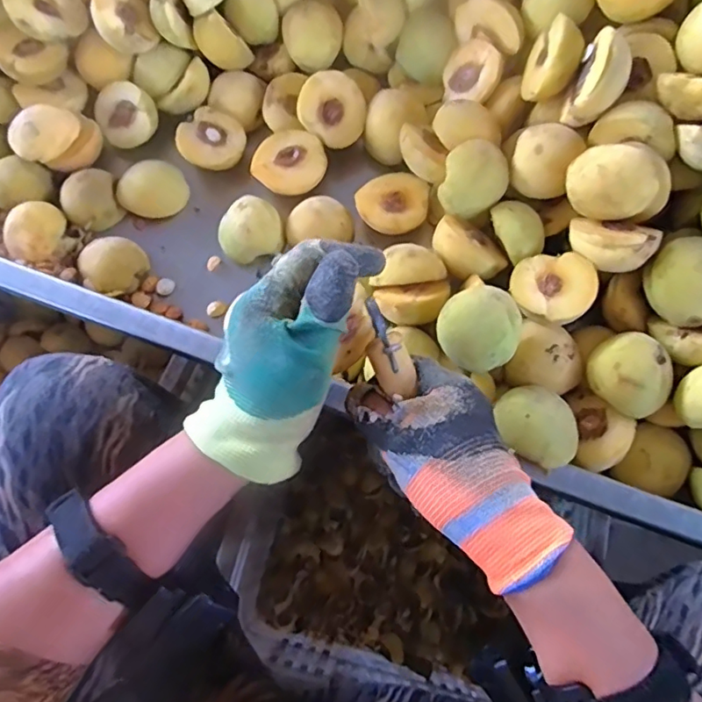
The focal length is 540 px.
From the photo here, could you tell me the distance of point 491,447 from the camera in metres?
0.287

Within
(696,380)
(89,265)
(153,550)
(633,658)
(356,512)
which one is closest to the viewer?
(633,658)

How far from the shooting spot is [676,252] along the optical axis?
1.300ft

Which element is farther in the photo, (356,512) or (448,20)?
(356,512)

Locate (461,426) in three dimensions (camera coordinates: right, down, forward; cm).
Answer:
(5.9, 4.1, 29.4)

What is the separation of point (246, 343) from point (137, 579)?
0.143 metres

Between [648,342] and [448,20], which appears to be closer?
[648,342]

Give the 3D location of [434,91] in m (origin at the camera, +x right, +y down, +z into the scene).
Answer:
(0.078, -0.243, 0.510)

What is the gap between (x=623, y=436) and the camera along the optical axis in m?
0.393

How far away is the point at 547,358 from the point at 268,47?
1.328ft

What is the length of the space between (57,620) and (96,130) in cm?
40.9

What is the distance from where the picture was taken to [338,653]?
64.2cm

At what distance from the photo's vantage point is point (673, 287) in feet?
1.291

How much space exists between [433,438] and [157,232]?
34.6cm

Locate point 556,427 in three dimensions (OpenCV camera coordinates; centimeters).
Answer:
(14.2, 5.3, 37.5)

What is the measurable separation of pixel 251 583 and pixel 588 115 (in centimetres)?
61.4

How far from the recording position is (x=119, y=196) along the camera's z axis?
1.619 ft

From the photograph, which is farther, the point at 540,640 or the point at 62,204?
the point at 62,204

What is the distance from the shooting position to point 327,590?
0.680 metres

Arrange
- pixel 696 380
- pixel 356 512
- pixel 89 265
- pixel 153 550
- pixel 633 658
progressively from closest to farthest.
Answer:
pixel 633 658, pixel 153 550, pixel 696 380, pixel 89 265, pixel 356 512

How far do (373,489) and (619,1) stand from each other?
1.797 ft

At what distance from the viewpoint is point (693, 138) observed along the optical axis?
380 millimetres

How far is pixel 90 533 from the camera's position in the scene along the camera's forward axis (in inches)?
11.54
